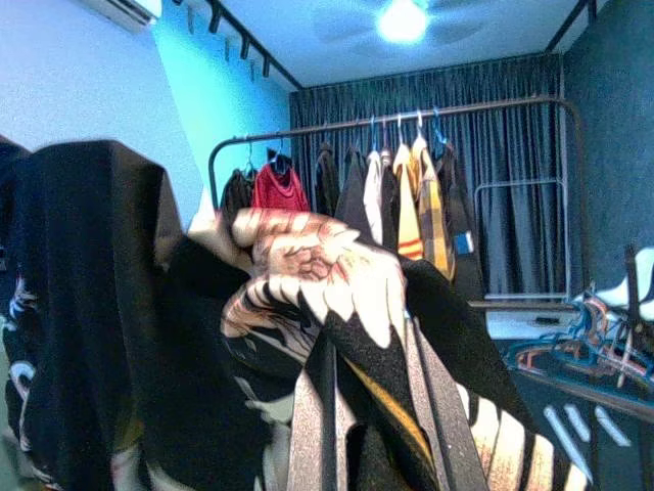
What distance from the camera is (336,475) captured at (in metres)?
0.07

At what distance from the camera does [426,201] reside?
1047mm

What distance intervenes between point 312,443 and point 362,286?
3.2 centimetres

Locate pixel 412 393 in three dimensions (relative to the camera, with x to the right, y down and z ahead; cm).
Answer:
(1.5, 2.7, 7.2)

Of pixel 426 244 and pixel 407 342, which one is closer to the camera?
pixel 407 342

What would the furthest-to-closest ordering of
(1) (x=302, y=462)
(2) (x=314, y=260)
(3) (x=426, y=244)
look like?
(3) (x=426, y=244), (2) (x=314, y=260), (1) (x=302, y=462)

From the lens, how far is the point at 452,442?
68 millimetres

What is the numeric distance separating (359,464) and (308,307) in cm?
3.1

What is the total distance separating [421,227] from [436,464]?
1.00 metres

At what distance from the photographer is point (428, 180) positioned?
1048mm

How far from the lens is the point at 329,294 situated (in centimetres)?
8.6

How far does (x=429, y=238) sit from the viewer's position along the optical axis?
1026 mm

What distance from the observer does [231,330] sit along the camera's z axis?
125 mm

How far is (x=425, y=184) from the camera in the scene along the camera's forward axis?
1.06m

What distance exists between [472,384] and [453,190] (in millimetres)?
983

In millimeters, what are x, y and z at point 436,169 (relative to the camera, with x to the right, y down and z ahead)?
(275, -175, 1049)

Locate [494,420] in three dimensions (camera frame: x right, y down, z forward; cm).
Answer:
(3.7, 4.1, 9.3)

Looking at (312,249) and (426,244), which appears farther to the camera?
(426,244)

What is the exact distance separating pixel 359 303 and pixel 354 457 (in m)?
0.03

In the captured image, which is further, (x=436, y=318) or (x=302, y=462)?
(x=436, y=318)

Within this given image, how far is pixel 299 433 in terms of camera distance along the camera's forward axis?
7.0cm

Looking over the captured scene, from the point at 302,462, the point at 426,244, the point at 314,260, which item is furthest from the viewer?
the point at 426,244

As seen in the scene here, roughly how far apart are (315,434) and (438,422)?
0.02 metres
